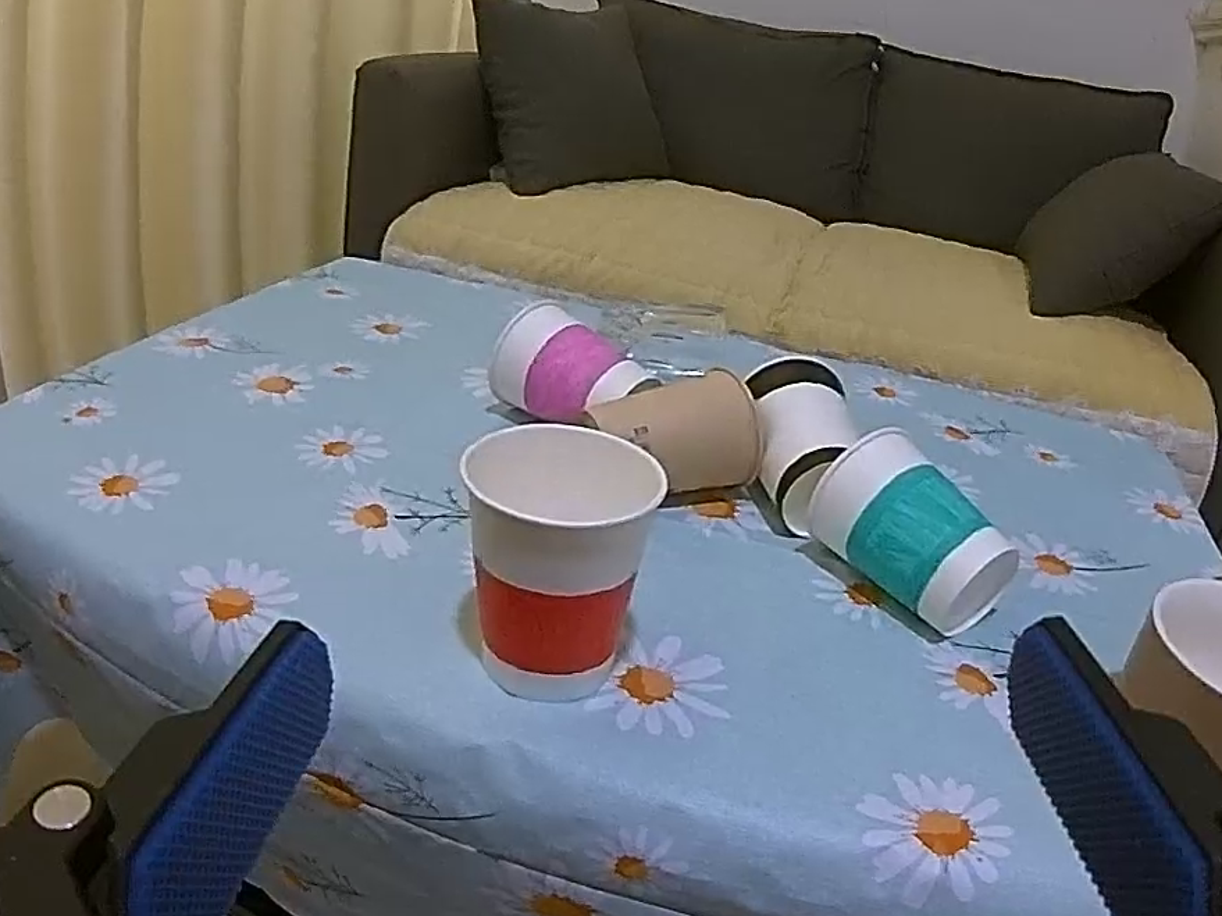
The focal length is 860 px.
Using only one horizontal arrow key, which one, left or right, walks a crosshair from the teal-banded cup near [884, 506] onto the red-banded paper cup near [560, 501]?
a. left
b. right
a
If the teal-banded cup near [884, 506] is going to bump into the brown cup near [691, 424] by moving sideways, it has to move which way in the picture, right or left?
a. left
b. right
a
